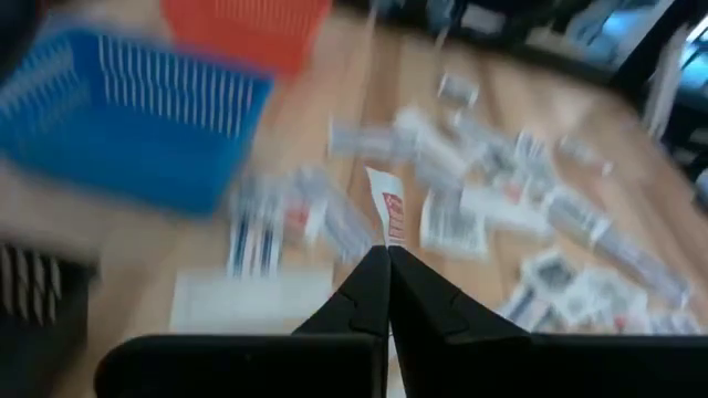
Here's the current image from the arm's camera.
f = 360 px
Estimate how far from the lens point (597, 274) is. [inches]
It's about 11.1 inches away.
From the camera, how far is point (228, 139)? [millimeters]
Around 291 millimeters.
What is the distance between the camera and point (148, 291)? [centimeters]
Approximately 19.8 centimeters.
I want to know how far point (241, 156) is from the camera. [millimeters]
Point (241, 156) sits about 263 millimeters away.
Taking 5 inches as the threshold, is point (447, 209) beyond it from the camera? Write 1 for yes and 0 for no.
1
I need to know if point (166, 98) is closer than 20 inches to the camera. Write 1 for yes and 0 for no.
1
